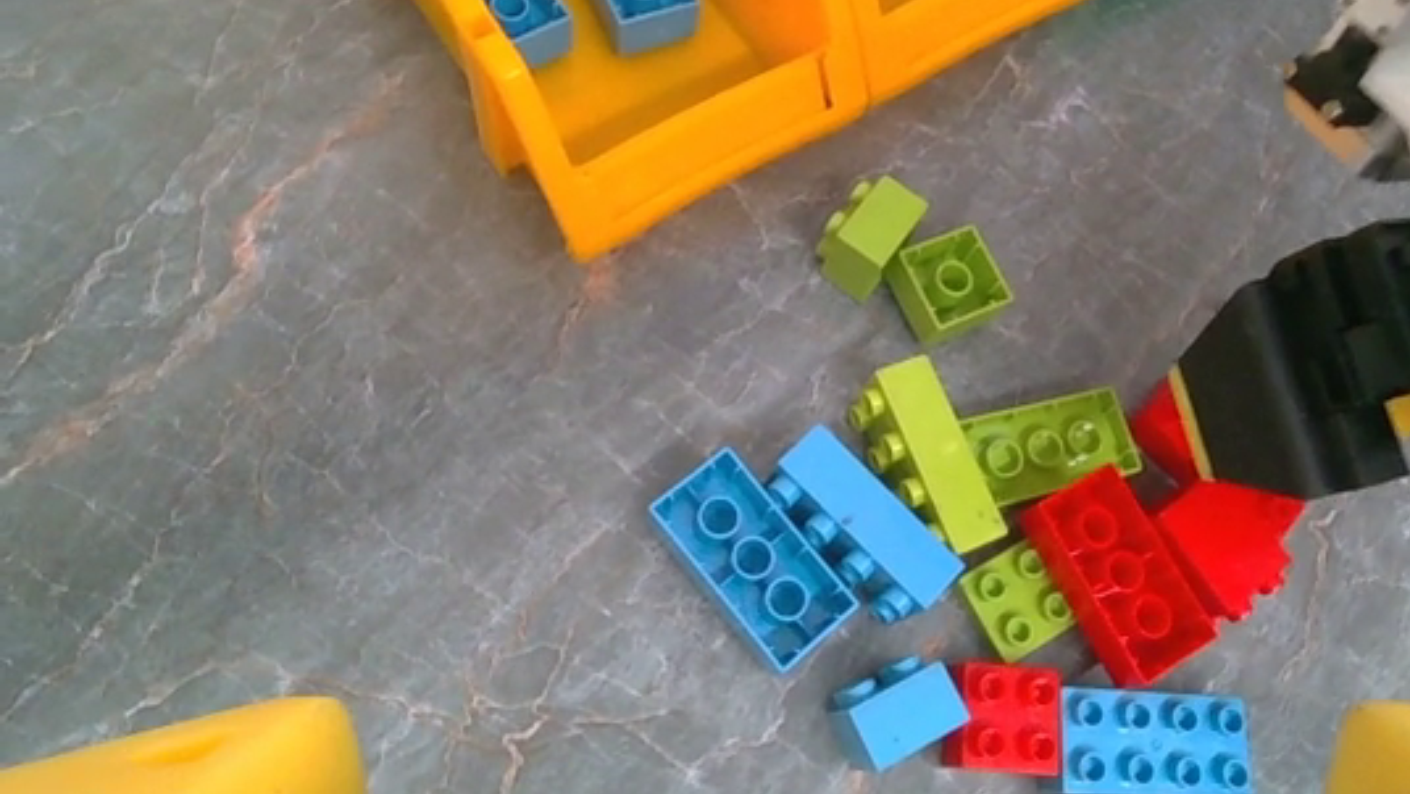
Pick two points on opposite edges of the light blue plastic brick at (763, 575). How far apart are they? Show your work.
True size ≈ 6.5 cm
Opposite edges: (684, 480), (819, 642)
Size in pixels = √((819 − 684)² + (642 − 480)²) = 211 px
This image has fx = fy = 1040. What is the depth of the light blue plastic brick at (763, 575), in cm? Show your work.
Depth = focal length × true size / size in pixels = 1040 × 6.5 / 211 = 32.0 cm
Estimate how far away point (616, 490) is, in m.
0.335
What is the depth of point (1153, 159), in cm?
42.9
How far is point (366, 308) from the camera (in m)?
0.338
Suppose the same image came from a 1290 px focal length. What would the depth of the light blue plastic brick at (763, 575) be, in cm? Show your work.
Depth = focal length × true size / size in pixels = 1290 × 6.5 / 211 = 39.7 cm
